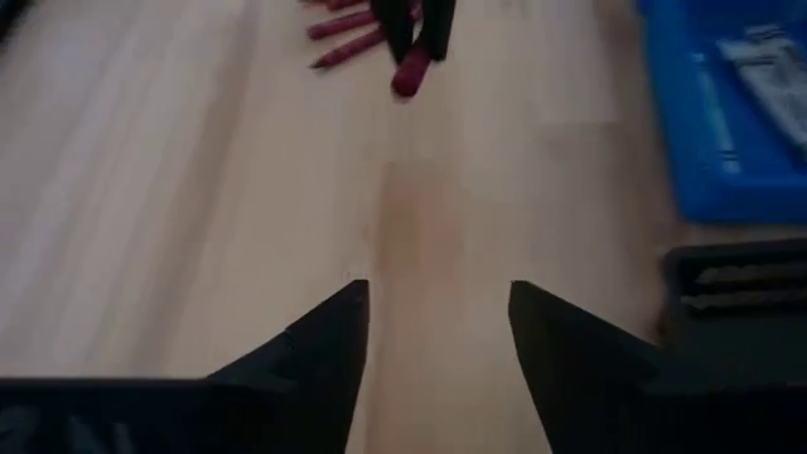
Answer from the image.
How far forward along the gripper's axis does the blue basket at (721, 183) sit relative to the gripper's fingertips?
A. 9.7 cm B. 32.9 cm C. 17.8 cm D. 5.2 cm
Answer:
D
To point my fingers straight at the blue basket, up or down in my image?
A. down B. up
Answer:
B
What's the horizontal offset of the blue basket from the tool tip in this view?
A. left by 10.8 cm B. right by 10.8 cm
Answer:
B
